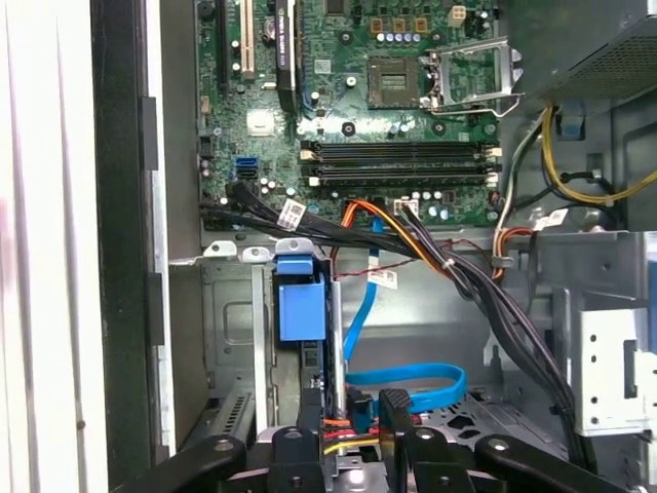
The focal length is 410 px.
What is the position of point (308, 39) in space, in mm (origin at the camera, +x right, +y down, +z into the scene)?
(-14, -173, 331)

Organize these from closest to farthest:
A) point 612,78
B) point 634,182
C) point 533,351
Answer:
point 533,351 < point 612,78 < point 634,182

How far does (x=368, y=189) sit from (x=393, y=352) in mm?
142

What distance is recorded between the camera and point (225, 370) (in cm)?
34.1

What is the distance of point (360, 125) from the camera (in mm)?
333

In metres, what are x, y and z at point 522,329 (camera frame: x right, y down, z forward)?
(0.123, 0.049, 0.255)

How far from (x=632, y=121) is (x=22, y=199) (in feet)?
1.676

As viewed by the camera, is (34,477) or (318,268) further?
(34,477)

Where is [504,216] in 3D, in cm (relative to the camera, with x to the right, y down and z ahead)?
(14.5, -2.8, 32.9)

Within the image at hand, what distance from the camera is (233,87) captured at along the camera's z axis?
0.327 meters

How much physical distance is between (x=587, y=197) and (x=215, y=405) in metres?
0.335

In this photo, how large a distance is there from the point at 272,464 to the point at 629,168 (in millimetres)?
375

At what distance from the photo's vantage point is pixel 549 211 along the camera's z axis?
0.350 metres

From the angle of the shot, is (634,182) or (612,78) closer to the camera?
(612,78)

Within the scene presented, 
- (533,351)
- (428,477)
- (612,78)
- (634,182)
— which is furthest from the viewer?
(634,182)

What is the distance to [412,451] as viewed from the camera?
106 mm

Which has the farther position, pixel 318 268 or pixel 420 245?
pixel 420 245

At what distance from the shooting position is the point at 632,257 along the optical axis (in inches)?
8.04

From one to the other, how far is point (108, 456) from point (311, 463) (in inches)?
4.68

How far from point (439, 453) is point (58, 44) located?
412mm

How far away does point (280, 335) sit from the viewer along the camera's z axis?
7.46 inches

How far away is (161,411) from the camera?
0.584 feet

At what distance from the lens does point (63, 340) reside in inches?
13.42
